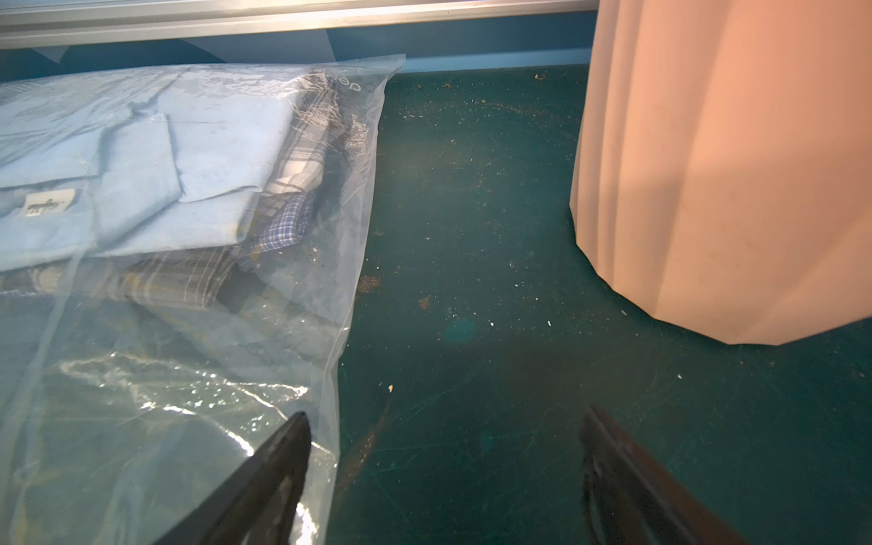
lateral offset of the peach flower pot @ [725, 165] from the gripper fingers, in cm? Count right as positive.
10.2
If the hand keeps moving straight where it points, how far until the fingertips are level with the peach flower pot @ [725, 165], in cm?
5.4
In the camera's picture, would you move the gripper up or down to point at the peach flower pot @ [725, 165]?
up
